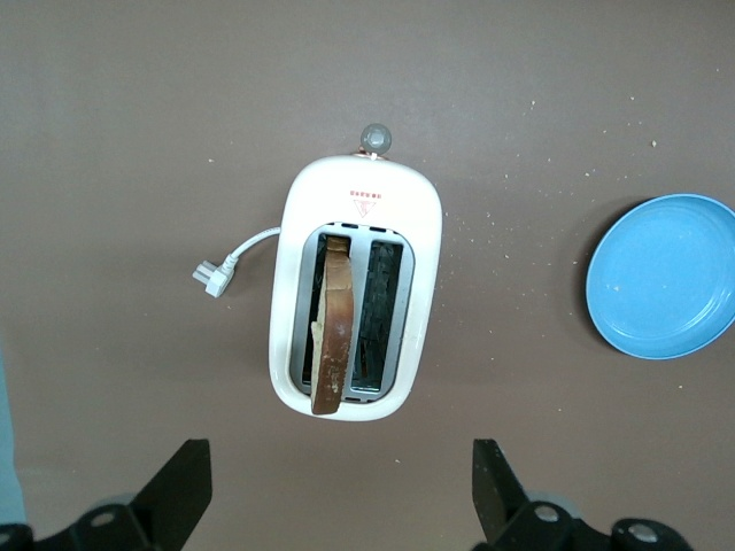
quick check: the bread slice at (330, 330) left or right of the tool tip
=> left
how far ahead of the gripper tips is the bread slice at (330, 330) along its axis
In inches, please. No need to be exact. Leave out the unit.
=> 5
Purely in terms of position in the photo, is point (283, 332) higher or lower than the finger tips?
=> higher
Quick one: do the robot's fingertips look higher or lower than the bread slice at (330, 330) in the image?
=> lower
